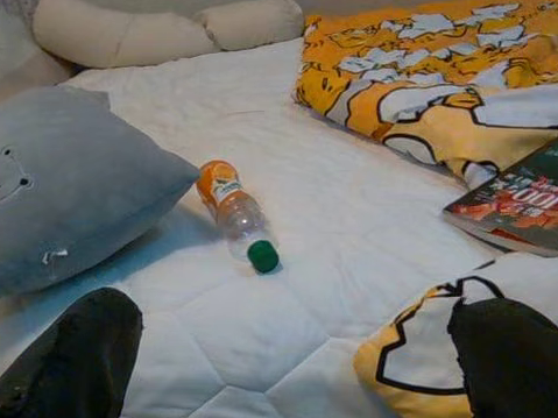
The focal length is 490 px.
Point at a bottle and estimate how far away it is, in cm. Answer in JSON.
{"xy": [237, 213], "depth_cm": 52.8}
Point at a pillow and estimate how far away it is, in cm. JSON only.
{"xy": [56, 184], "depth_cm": 48.1}
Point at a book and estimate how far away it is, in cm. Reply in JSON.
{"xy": [543, 205], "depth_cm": 45.9}
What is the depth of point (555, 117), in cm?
55.3
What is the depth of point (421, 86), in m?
0.698
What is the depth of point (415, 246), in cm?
49.5
